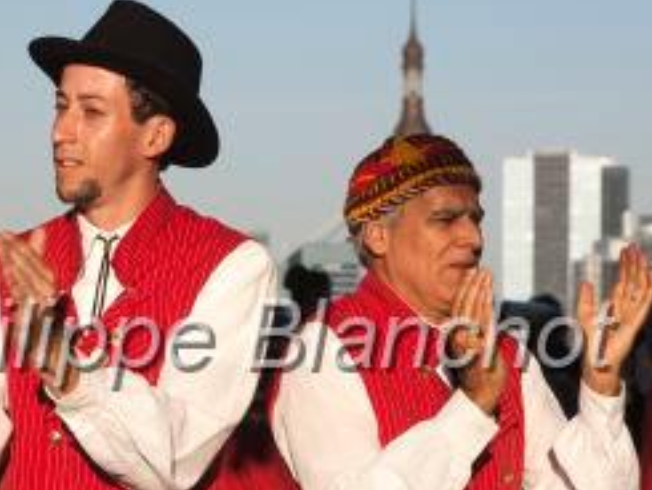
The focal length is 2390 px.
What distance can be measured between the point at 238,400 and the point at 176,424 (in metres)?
0.17

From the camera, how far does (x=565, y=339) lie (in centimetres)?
1013

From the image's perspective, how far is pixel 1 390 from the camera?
4.61 m

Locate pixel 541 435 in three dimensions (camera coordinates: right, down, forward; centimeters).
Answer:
(44, 39, 489)

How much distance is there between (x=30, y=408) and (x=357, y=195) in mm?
789

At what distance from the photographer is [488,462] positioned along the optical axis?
180 inches

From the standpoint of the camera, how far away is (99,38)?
15.4 ft

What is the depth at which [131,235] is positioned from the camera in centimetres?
469

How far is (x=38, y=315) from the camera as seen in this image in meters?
4.09

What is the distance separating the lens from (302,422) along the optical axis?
4565 mm

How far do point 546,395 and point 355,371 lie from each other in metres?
0.56

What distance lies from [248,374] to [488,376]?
466mm

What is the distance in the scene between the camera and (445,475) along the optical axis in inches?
170

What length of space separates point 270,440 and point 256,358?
25cm

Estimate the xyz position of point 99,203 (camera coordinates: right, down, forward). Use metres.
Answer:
(-0.45, -0.08, 4.72)

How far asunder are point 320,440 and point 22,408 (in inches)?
22.5

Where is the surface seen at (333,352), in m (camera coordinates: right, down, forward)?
(0.02, 0.21, 4.62)

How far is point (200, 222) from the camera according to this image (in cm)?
473
